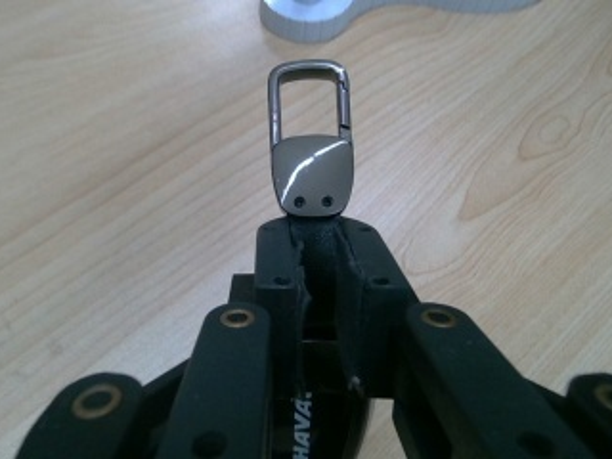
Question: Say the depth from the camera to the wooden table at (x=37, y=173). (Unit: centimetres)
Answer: about 20.2 cm

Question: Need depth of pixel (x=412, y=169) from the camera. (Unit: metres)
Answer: about 0.225 m

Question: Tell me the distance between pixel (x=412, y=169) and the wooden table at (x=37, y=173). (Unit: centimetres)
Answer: about 19.5 cm

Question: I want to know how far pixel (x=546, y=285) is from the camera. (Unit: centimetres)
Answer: about 20.3 cm

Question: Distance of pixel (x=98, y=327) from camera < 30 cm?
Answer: yes

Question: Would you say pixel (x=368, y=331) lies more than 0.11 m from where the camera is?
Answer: no

